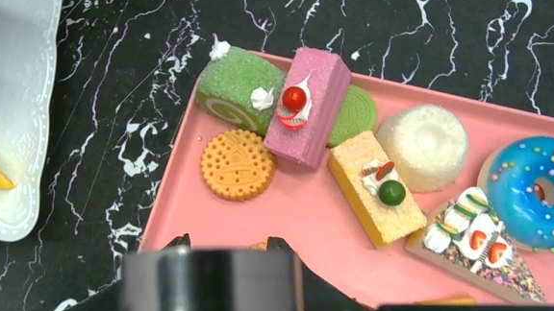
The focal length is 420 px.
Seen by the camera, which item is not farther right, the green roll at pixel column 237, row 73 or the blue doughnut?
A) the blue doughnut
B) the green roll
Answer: B) the green roll
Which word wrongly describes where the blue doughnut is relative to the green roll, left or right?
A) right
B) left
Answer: B) left
